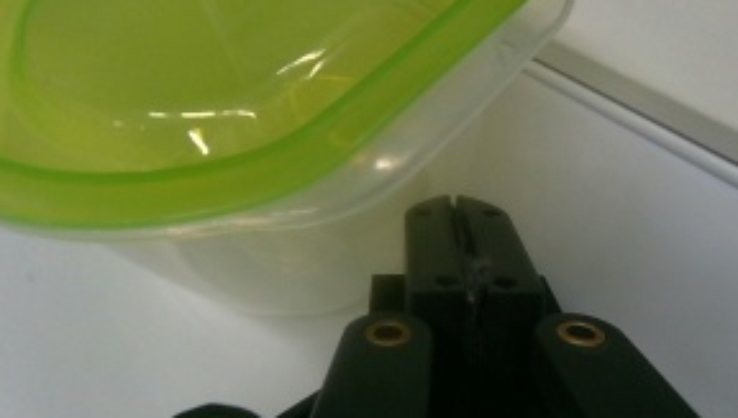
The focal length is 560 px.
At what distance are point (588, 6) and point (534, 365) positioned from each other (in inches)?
4.24

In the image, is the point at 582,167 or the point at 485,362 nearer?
the point at 485,362

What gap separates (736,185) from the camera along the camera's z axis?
0.416 feet

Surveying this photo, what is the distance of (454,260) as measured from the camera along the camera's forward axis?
8.3 centimetres

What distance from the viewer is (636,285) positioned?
11.8 cm

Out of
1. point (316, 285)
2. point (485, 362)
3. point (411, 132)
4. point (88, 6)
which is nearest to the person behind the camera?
point (485, 362)

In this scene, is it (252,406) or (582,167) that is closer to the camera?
(252,406)

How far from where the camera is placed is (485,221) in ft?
0.300

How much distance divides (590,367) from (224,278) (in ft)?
0.238

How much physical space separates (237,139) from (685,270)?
0.347ft

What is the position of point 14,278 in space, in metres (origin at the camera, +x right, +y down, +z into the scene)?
(-0.086, 0.017, 0.139)

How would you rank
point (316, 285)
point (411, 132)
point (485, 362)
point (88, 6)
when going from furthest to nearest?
point (88, 6), point (411, 132), point (316, 285), point (485, 362)

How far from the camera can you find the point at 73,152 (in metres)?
0.139

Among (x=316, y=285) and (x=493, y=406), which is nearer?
(x=493, y=406)

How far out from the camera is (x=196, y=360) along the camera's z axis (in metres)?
0.122

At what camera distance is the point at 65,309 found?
13.3 centimetres

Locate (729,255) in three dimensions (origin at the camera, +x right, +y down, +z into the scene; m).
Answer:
(0.080, 0.010, 0.119)

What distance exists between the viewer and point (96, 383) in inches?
4.79

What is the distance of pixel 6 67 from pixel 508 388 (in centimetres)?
16.8

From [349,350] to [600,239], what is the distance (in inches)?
3.10

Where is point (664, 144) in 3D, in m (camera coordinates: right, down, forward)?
(0.074, -0.016, 0.135)

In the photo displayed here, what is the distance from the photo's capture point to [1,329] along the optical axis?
0.132 m

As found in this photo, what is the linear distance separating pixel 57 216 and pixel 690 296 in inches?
5.27
